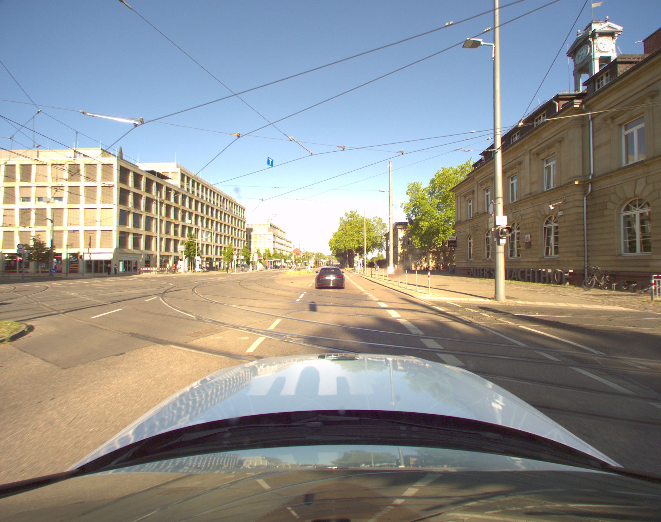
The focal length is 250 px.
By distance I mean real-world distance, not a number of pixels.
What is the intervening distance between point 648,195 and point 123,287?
30.6 m

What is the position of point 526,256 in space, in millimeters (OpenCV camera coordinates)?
(13874, -220, 17913)

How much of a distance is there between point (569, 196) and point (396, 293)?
39.5 feet

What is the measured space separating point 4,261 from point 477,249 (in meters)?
72.1

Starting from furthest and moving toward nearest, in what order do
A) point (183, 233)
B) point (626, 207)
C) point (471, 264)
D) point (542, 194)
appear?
point (183, 233), point (471, 264), point (542, 194), point (626, 207)

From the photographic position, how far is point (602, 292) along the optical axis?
11.4 meters

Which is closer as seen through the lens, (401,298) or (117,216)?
(401,298)

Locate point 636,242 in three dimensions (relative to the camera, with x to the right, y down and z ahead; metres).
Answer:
(14.52, -0.82, 11.92)

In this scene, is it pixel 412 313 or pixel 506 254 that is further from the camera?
pixel 506 254

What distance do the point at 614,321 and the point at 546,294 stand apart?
5.23 metres

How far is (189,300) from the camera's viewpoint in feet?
35.6

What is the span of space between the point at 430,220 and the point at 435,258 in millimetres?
11861

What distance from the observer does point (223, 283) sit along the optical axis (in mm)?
21259

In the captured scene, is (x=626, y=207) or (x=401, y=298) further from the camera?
(x=626, y=207)

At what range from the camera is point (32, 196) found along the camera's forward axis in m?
41.7

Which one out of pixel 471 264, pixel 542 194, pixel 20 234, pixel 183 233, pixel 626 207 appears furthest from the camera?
pixel 183 233

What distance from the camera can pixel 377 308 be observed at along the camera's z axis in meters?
8.24

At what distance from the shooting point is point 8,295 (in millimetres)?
13004

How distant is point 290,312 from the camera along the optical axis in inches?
304

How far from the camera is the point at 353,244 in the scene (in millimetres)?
70005

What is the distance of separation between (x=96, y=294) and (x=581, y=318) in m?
20.4

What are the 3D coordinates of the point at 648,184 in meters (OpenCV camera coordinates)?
(14.18, -3.35, 11.18)

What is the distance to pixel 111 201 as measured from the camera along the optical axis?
136 feet
